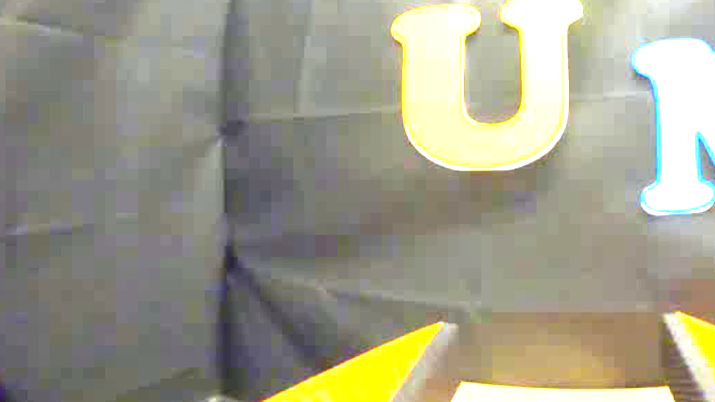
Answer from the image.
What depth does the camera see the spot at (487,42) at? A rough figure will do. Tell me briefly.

About 0.78 meters.

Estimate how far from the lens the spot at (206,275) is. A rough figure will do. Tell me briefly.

Its depth is about 1.11 meters.

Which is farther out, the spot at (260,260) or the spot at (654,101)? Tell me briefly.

The spot at (260,260) is further.

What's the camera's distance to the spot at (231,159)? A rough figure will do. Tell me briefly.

About 1.16 meters.

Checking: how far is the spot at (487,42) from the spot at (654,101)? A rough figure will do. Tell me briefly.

0.35 meters or so.

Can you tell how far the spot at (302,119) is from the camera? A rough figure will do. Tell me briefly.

Roughly 1.02 meters from the viewpoint.

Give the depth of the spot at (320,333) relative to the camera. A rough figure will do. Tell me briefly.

That's 1.00 meters.

